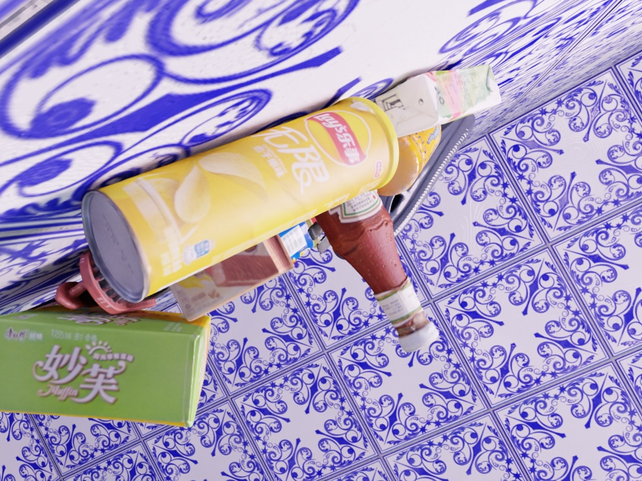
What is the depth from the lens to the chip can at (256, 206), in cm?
41.1
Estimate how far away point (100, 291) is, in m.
0.53
